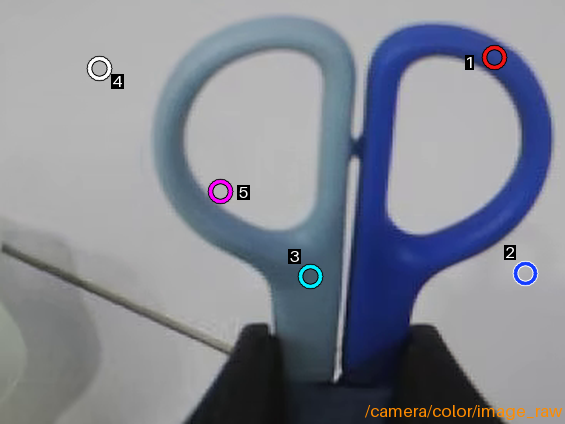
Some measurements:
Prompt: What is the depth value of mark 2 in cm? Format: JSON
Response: {"value_cm": 33.5}

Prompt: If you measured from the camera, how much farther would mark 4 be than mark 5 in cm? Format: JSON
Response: {"value_cm": 9.7}

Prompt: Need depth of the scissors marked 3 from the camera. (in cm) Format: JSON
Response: {"value_cm": 10.6}

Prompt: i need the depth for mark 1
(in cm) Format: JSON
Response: {"value_cm": 9.5}

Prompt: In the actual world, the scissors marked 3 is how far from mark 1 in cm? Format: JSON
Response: {"value_cm": 3.9}

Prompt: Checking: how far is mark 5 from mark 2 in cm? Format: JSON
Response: {"value_cm": 16.4}

